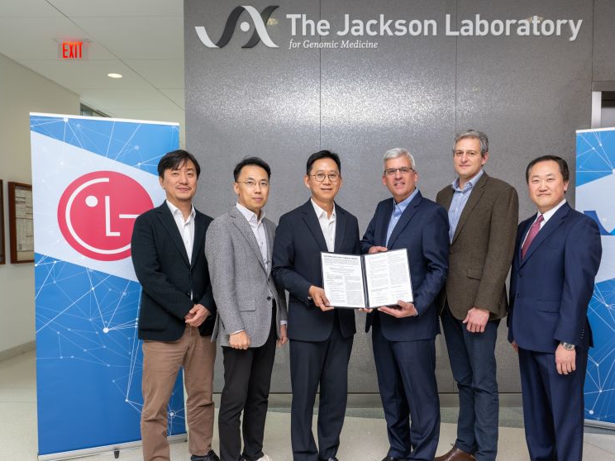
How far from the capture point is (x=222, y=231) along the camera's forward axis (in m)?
2.59

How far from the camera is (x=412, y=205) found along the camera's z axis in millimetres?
2598

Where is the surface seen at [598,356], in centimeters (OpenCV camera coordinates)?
(214, 93, 329)

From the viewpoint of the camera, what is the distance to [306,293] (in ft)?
8.22

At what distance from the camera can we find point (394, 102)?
3974mm

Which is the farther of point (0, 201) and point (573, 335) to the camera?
point (0, 201)

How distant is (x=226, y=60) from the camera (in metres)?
4.06

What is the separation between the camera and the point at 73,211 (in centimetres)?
306

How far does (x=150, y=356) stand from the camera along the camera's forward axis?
8.93 feet

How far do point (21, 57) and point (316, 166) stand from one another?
204 inches

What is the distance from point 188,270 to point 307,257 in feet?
2.25

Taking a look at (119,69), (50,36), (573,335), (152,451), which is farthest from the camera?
(119,69)

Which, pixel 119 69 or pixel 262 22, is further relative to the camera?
pixel 119 69

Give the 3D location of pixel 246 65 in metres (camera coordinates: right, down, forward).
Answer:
(-0.51, -1.40, 4.05)

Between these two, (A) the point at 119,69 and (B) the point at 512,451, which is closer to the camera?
(B) the point at 512,451

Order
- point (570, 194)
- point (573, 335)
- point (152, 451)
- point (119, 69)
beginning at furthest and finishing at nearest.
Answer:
point (119, 69), point (570, 194), point (152, 451), point (573, 335)

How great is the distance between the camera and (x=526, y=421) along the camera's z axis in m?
2.49

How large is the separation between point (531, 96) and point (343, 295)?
8.81 feet

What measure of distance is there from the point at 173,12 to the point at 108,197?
229cm

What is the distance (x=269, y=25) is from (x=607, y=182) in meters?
2.95

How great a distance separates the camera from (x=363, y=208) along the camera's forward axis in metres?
4.02

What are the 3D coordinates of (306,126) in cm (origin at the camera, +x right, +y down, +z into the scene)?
(0, -89, 405)

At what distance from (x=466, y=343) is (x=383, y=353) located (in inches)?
18.8
